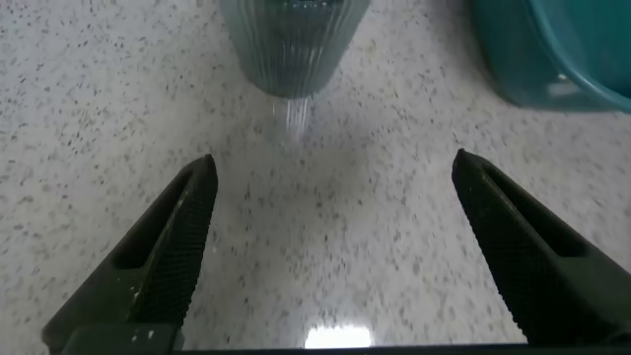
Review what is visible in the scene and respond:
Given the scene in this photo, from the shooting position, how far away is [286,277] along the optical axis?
20.5 cm

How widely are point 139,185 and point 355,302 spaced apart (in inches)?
6.26

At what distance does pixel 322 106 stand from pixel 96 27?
168mm

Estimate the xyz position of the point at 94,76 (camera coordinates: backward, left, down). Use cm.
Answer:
(-21.5, 14.7, -6.8)

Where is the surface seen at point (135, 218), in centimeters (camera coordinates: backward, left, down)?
(-20.2, 11.1, 2.7)

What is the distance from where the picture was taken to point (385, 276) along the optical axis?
21.0 centimetres

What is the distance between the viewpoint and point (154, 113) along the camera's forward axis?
215mm

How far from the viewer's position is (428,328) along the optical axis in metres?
0.207

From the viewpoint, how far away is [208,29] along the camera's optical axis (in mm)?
228

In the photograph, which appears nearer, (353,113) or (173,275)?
(173,275)

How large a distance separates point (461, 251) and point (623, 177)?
0.142 m

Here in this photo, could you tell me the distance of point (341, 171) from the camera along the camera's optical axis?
0.219 meters

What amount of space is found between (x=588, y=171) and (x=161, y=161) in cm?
30.7

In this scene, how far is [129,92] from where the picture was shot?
21.5 centimetres

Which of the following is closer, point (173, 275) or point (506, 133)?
point (173, 275)

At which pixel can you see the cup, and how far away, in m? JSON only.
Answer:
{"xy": [292, 44], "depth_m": 0.150}

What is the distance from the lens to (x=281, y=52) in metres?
0.159

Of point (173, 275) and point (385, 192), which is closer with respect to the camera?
point (173, 275)
